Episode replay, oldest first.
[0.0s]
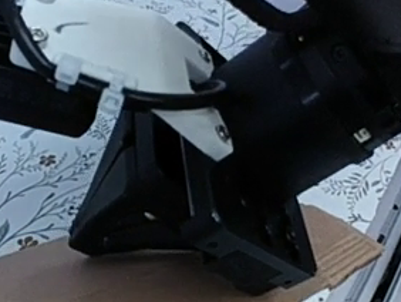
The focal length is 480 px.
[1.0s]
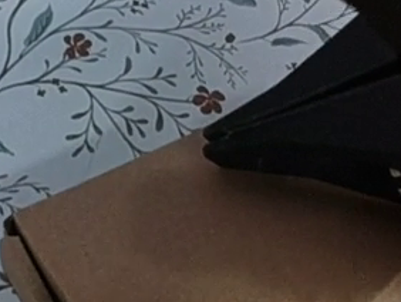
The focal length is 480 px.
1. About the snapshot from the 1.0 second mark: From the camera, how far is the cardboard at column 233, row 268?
12.7 centimeters
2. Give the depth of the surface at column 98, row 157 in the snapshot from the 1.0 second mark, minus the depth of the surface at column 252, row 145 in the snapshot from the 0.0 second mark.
5.7 centimeters
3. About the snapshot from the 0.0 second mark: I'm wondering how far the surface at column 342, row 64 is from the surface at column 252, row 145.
3.9 centimeters
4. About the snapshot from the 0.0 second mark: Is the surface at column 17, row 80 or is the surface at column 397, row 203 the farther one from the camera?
the surface at column 397, row 203
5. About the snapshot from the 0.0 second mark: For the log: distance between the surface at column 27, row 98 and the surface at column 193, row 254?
11.3 centimeters
